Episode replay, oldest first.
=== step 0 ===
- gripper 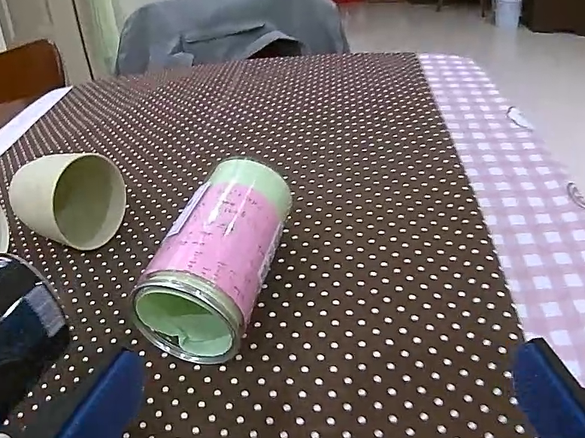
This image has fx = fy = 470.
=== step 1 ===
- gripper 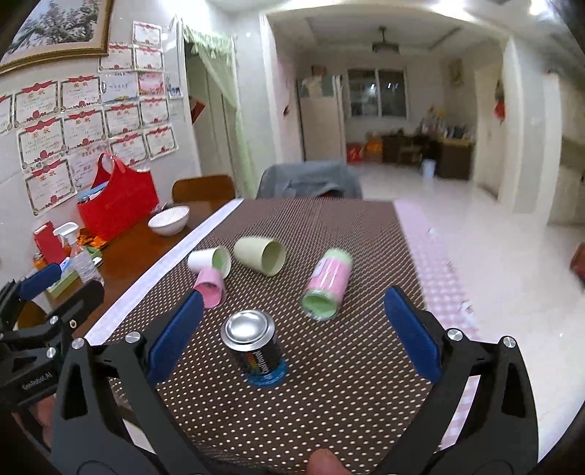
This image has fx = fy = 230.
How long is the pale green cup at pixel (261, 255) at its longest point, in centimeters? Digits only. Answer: 12.1
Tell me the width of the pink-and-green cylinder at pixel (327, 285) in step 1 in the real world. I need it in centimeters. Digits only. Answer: 6.3
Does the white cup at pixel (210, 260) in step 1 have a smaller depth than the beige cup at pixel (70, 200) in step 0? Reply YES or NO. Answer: NO
